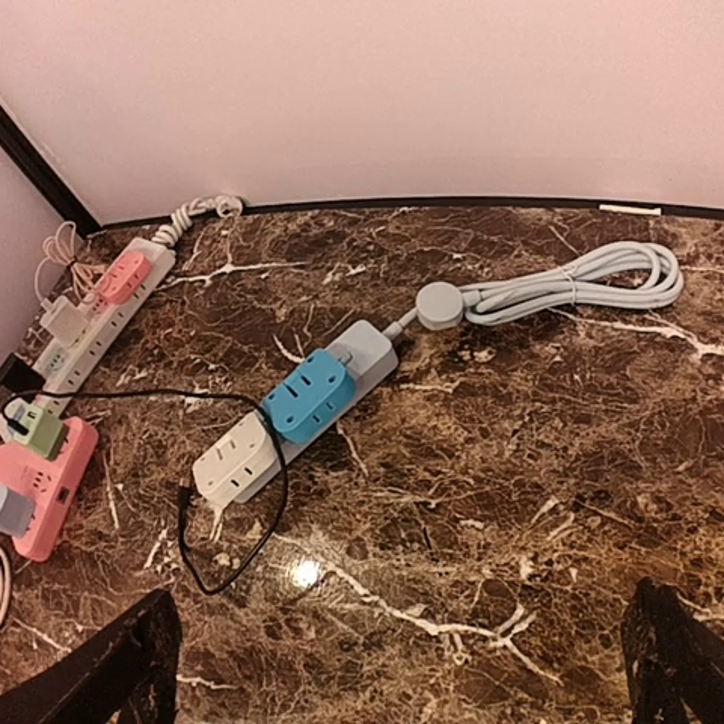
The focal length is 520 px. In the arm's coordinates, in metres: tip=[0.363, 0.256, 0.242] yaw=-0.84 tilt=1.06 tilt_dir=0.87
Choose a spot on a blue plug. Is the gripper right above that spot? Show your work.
Blue plug: pixel (317, 391)
Where the gripper would land: (495, 653)
Error right in the image ≈ -0.104 m
Error up in the image ≈ 0.172 m
Image right, in the arm's axes = (cos(yaw), sin(yaw)) = (cos(-0.84), sin(-0.84)) = (0.667, -0.745)
Image up, in the arm's axes = (-sin(yaw), cos(yaw)) = (0.745, 0.667)
Move = error right * image right + error up * image up = -0.104 * (0.667, -0.745) + 0.172 * (0.745, 0.667) = (0.059, 0.192) m
Target = tip + move = (0.363, 0.256) + (0.059, 0.192) = (0.422, 0.448) m
Distance to move = sqrt(0.059^2 + 0.192^2) = 0.201 m
Lined up (within 0.02 m)? 0.201 >= 0.02, so no
